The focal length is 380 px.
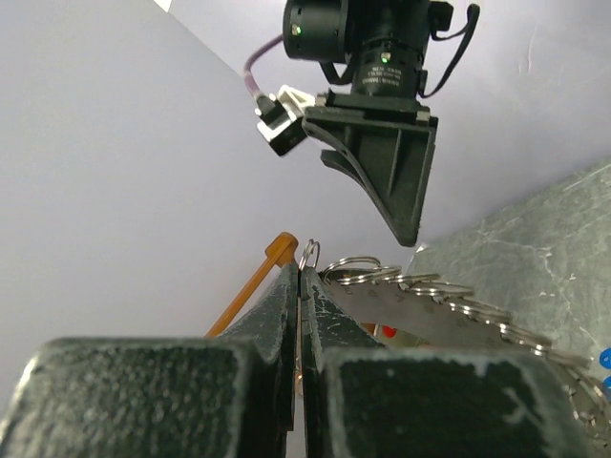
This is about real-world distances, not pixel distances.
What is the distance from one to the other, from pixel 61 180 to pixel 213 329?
1.233 feet

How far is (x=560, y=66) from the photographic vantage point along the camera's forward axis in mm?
593

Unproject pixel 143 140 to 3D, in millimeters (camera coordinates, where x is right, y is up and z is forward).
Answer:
(-325, 183, 751)

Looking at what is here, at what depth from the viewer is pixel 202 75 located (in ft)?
2.879

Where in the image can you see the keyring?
(454,306)

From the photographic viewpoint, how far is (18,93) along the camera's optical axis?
66.9 cm

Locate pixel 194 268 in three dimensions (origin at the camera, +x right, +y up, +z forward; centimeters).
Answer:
(-20.9, -7.0, 70.7)

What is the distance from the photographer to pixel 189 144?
796mm

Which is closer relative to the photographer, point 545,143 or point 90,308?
point 90,308

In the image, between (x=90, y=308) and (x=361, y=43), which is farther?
(x=90, y=308)

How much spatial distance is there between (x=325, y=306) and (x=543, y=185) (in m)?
0.796

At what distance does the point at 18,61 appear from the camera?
2.260 ft

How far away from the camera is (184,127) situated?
2.645 ft

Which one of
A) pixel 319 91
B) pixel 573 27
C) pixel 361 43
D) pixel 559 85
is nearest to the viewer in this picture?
pixel 361 43

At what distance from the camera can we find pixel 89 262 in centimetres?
62.8

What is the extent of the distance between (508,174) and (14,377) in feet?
3.019

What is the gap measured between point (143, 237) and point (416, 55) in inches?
22.20

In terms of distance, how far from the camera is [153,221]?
27.64 inches
